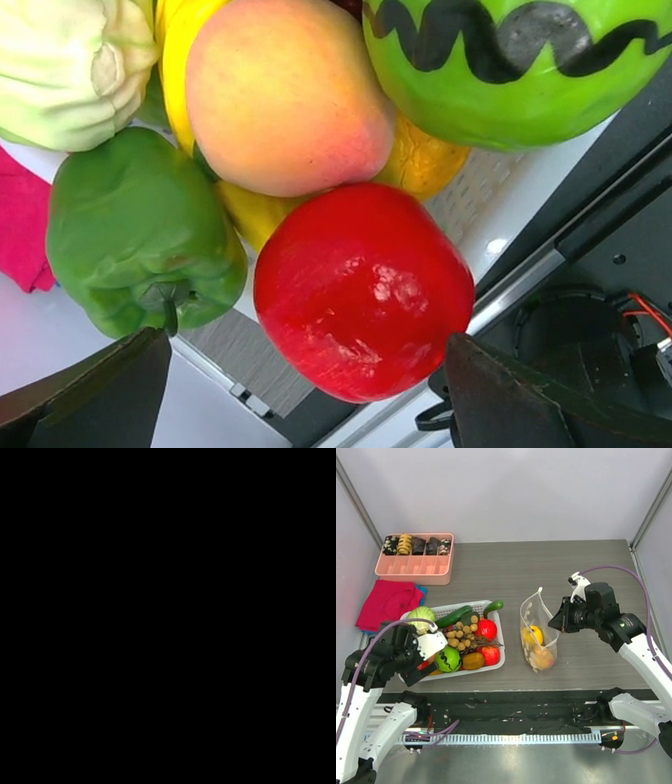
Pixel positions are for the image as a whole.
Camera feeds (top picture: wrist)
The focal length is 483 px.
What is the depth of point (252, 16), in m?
0.148
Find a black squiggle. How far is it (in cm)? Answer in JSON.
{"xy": [523, 54], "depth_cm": 10.5}
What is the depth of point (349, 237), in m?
0.156
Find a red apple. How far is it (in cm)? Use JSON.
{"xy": [363, 293], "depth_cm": 15.1}
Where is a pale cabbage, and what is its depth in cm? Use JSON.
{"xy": [39, 54], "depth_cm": 15.9}
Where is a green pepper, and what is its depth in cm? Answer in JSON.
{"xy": [137, 232], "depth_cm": 16.9}
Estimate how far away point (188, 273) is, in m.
0.182
